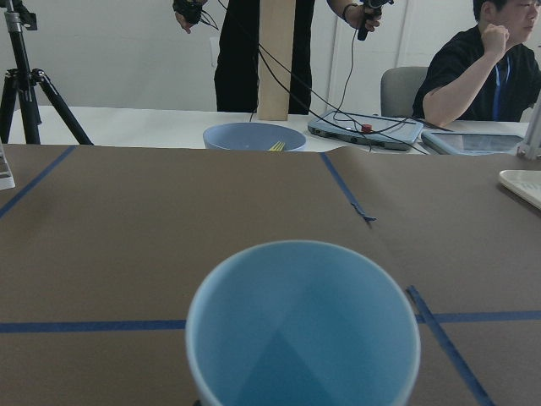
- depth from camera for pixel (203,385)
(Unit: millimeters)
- Pixel (203,385) sits about 131 millimeters away.
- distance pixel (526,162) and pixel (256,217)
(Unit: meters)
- Just about 0.508 meters.
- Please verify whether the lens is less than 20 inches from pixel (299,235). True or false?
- True
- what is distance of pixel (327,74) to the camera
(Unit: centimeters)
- It's about 244.5 centimeters away.
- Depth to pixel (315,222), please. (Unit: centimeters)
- Its depth is about 44.5 centimeters.
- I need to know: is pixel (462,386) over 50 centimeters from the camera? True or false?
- False
